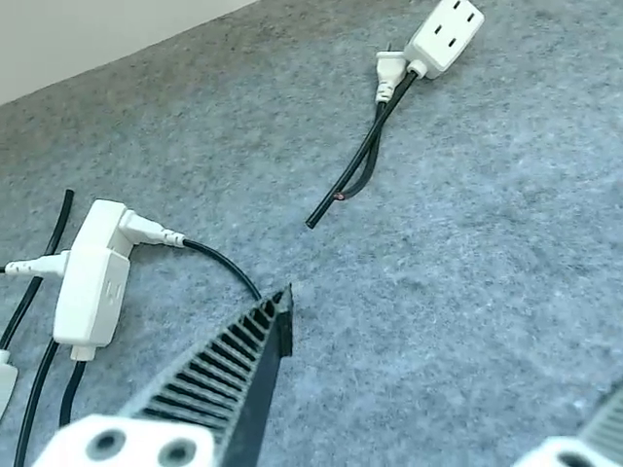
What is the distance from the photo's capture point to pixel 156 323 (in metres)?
0.243

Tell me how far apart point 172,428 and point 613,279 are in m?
0.195

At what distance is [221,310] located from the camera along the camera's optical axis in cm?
23.6

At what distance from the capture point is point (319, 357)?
20.9 centimetres

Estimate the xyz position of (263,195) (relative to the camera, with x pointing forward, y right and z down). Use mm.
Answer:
(273, -30, -24)

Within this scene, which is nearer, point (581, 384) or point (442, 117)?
point (581, 384)

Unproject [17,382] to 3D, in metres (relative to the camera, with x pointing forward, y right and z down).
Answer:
(0.247, -0.166, 0.084)

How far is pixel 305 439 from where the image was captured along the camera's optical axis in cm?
19.1

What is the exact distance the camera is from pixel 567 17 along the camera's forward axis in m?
0.287

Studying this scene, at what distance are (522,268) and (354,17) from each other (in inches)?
9.47

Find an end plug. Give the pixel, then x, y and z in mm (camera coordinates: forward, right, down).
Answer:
(391, 69), at (286, 52, -107)

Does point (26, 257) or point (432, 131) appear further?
point (26, 257)

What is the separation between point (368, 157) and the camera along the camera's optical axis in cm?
26.1

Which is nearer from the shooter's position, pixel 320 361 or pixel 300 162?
pixel 320 361

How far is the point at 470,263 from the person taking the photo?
214mm

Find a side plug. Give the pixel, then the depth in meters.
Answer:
(146, 231), 0.260 meters

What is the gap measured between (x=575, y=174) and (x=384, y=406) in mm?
151

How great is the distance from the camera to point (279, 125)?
0.992 feet

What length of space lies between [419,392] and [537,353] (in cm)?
5.2
